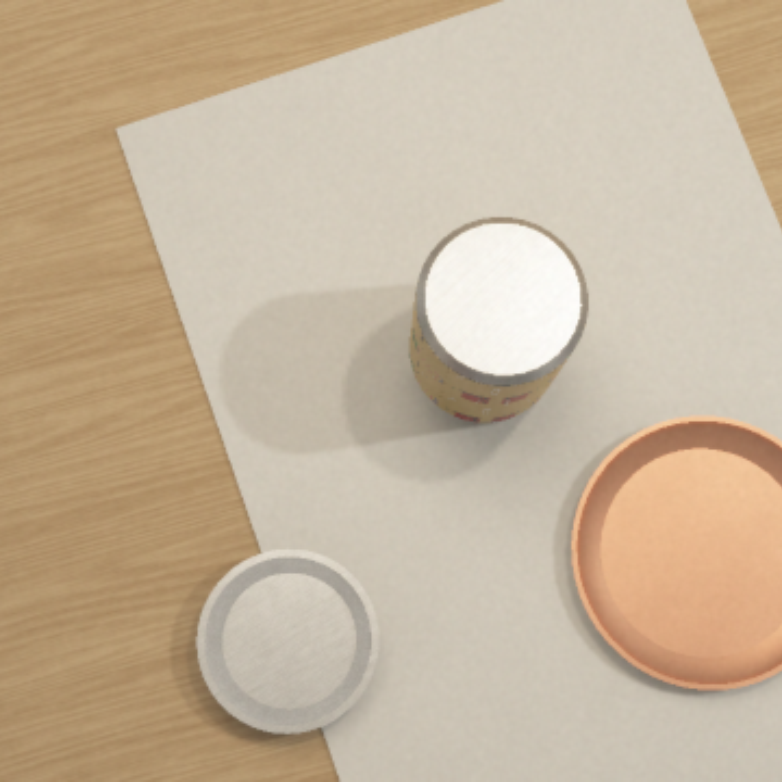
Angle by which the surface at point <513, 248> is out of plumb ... 90 degrees
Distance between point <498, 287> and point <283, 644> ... 20.6 centimetres
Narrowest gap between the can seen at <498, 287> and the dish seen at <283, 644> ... 9.1 centimetres
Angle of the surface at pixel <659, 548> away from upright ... 90 degrees
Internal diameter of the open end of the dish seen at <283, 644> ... 7.8 centimetres
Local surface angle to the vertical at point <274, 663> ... 90 degrees
